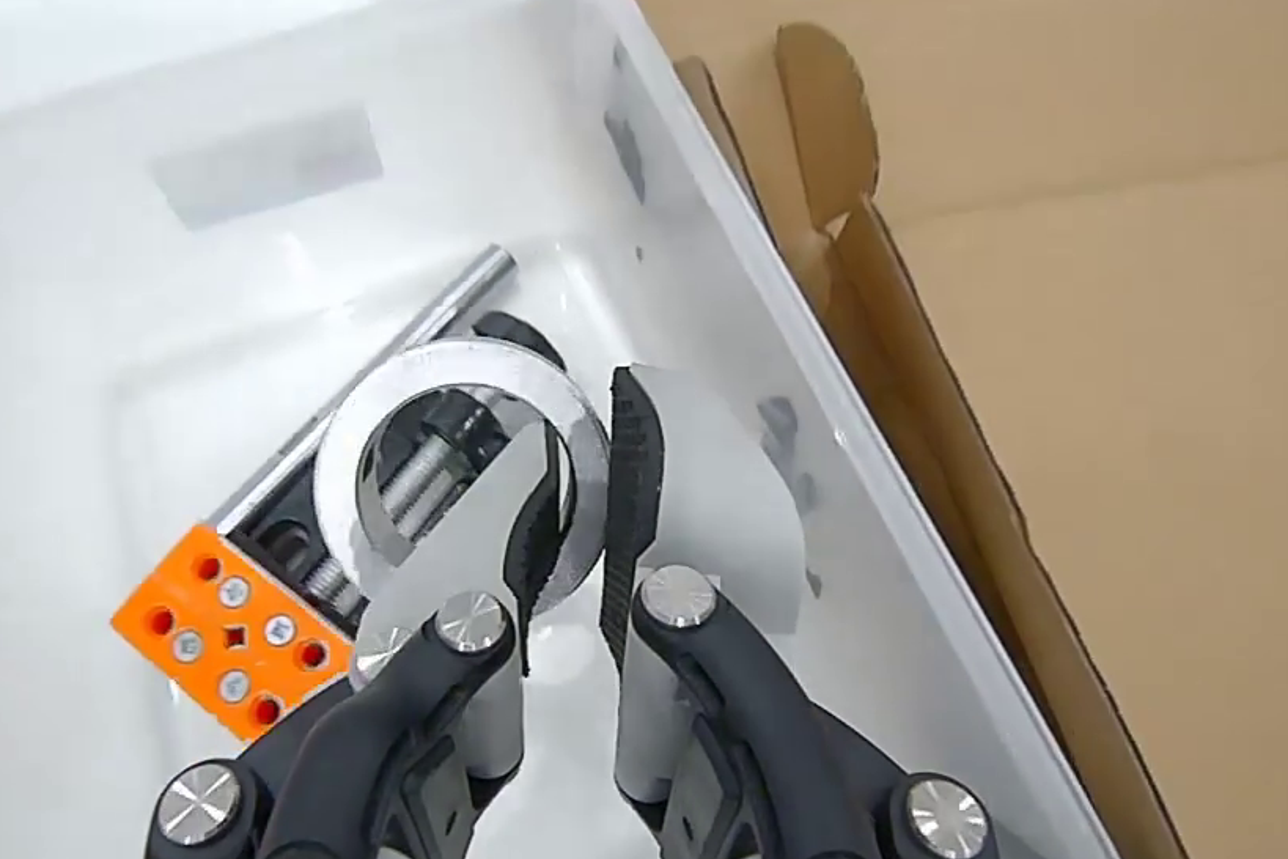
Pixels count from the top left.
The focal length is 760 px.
(1) How far back from the lens is the orange-ended rail located at (227, 634) in centimetres? No need to be exact.
Solution: 18 cm
(2) Estimate the distance that separates the pale sticker located at (266, 159) and the orange-ended rail located at (227, 634). Give it in centimetres. No need to be exact.
Solution: 13 cm
(3) Along whichever side is longest, how long is the pale sticker located at (266, 159) in centimetres? No need to be exact.
Solution: 6 cm
